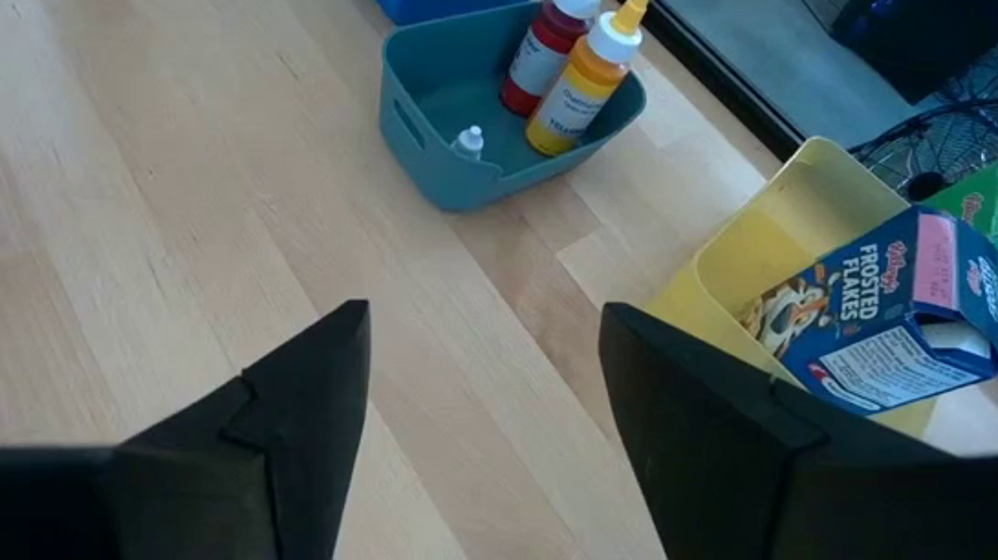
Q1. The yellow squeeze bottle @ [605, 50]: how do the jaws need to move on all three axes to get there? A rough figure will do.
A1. Right 3 inches, up 1 inch and forward 10 inches.

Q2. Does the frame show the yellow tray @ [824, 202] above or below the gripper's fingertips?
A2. In the frame, the yellow tray @ [824, 202] is above the gripper's fingertips.

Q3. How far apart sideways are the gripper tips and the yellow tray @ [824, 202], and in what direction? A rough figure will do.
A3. Right 10 inches.

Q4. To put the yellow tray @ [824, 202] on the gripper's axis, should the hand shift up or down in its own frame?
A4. In the end effector's frame, pointing straight at the yellow tray @ [824, 202] requires the gripper to move down.

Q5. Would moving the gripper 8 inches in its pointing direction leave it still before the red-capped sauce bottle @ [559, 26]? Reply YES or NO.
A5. YES.

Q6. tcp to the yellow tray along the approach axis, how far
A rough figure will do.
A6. 11 inches.

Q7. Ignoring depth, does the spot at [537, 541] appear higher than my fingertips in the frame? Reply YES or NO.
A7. NO.

